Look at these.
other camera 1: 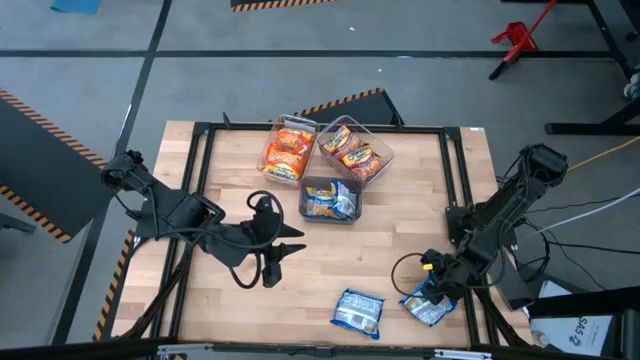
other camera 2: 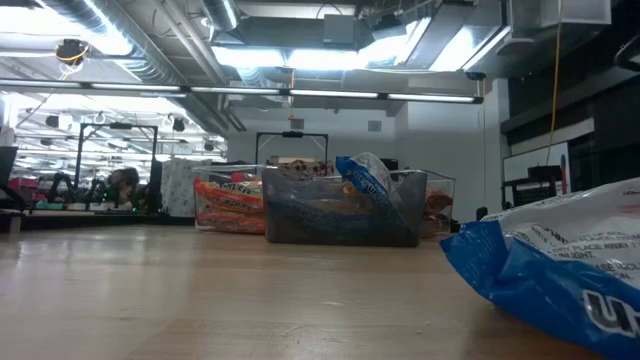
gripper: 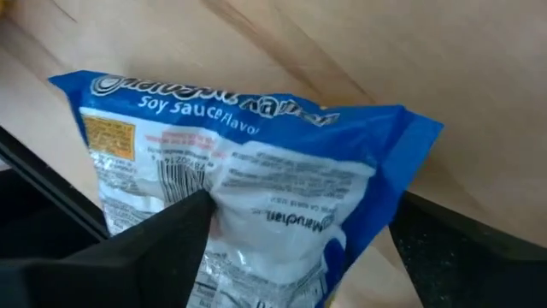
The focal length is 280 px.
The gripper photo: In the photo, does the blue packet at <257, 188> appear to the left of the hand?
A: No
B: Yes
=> B
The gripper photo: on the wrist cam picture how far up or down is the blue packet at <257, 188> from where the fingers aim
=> Up: 0.014 metres
